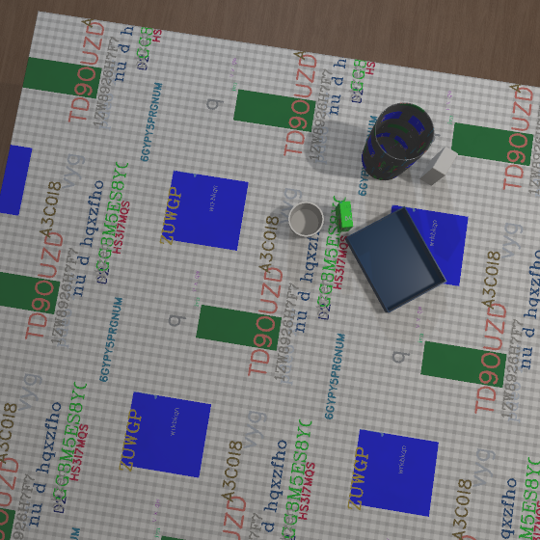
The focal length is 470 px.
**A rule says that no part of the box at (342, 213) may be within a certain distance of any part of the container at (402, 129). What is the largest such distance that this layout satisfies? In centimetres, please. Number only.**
6.7

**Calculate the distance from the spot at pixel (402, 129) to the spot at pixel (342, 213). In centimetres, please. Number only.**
17.1

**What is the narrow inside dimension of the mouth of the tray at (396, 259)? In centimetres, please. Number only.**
10.5

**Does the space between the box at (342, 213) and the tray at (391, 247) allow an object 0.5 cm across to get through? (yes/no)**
yes

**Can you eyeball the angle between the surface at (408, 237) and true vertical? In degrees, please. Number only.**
89

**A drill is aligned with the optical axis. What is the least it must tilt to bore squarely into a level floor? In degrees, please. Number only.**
4

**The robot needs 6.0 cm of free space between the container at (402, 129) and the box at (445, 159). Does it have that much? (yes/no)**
no

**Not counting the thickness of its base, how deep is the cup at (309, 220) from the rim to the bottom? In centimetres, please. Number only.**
3.3

